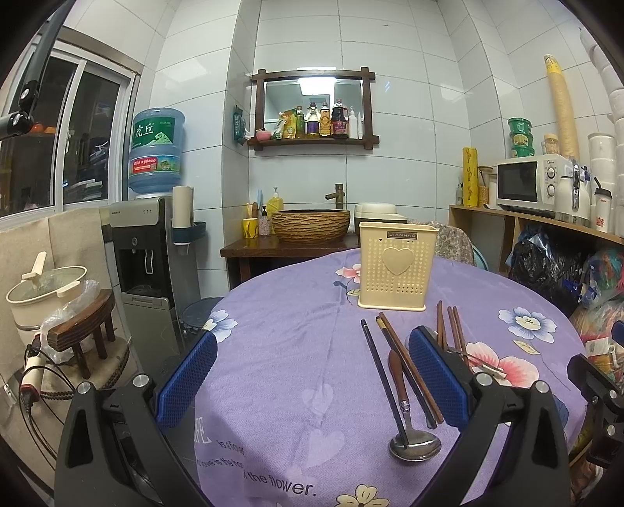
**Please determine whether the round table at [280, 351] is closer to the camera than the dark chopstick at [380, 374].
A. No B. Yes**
A.

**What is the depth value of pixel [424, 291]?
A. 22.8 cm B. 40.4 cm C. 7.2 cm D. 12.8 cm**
B.

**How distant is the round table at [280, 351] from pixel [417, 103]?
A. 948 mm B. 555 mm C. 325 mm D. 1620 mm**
D.

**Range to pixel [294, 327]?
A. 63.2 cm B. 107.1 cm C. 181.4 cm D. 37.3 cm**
D.

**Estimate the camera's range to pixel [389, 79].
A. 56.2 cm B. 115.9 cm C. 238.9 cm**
B.

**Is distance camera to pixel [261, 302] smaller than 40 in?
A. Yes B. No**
A.

